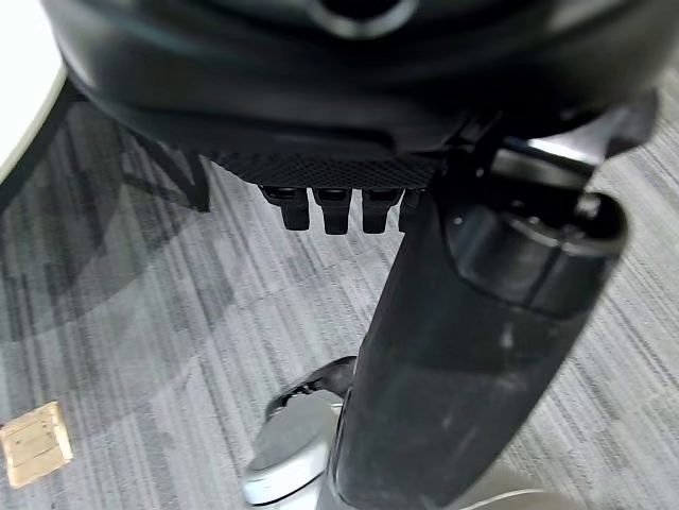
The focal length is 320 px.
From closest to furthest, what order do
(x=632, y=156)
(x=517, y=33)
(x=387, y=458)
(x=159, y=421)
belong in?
(x=517, y=33), (x=387, y=458), (x=159, y=421), (x=632, y=156)

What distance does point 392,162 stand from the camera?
68 mm

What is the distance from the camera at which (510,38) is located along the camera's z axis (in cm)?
4.1

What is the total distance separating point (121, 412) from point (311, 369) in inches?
13.77

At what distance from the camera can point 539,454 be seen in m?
0.54

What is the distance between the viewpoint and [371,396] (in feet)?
0.24

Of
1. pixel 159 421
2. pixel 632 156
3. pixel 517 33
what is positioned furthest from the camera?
pixel 632 156

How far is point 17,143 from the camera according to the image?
1.051ft

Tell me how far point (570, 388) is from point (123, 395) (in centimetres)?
80.4

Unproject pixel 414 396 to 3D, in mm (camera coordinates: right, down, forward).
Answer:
(12, 26, 65)

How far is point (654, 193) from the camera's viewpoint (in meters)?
0.69

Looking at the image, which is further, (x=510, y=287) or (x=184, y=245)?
(x=184, y=245)

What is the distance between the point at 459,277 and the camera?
0.05m

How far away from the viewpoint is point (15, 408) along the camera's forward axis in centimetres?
58.5

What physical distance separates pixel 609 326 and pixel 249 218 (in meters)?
0.74

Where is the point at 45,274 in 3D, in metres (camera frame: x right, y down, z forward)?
(-0.653, 0.013, 0.668)

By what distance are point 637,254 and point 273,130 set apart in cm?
82.8

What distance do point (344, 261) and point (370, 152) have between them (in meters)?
0.60

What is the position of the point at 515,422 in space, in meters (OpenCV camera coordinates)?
(0.031, 0.030, 0.062)

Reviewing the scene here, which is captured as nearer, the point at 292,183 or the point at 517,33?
the point at 517,33

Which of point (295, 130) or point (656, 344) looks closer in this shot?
point (295, 130)

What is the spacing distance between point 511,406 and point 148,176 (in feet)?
2.89

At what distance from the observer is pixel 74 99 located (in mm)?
368
